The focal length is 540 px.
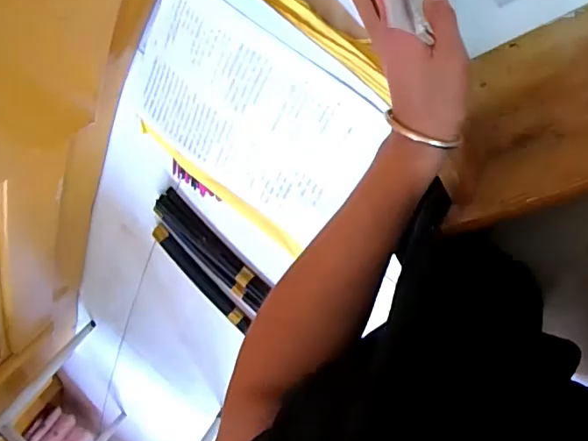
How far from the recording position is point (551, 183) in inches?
14.61

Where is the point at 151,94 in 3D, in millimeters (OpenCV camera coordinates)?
(-182, -141, 633)

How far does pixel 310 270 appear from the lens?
35.7cm

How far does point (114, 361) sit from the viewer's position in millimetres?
1155

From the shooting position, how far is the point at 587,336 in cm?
56.9

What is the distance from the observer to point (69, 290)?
100.6 cm

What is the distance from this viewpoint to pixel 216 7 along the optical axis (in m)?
0.52

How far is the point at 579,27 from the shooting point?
38.5 cm

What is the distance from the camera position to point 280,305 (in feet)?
1.19

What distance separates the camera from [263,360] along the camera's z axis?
0.36m

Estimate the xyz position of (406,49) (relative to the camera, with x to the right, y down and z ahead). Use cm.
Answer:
(6.7, -10.5, 31.7)
